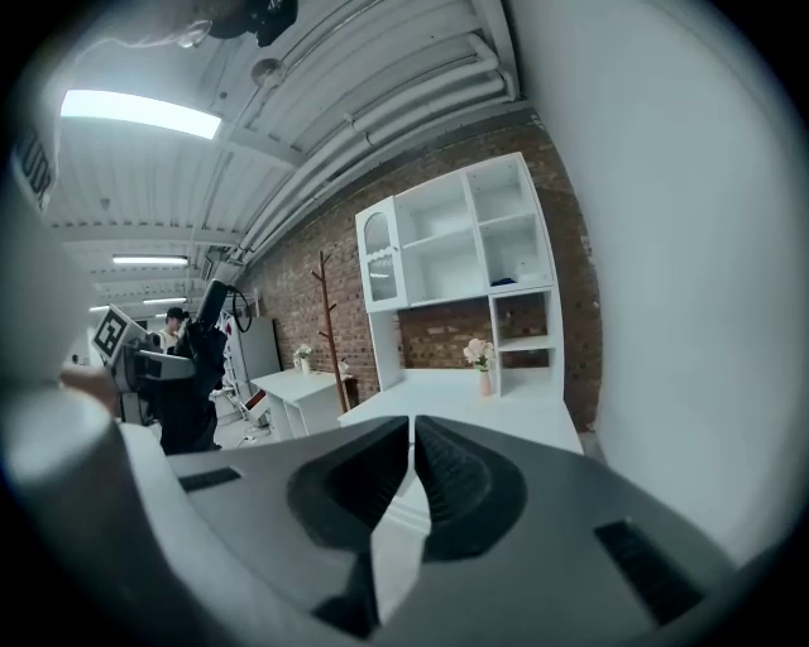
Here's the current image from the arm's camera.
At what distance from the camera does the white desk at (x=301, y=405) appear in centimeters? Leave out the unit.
125.3
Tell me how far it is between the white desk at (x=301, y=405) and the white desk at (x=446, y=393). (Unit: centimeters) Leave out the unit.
106.9
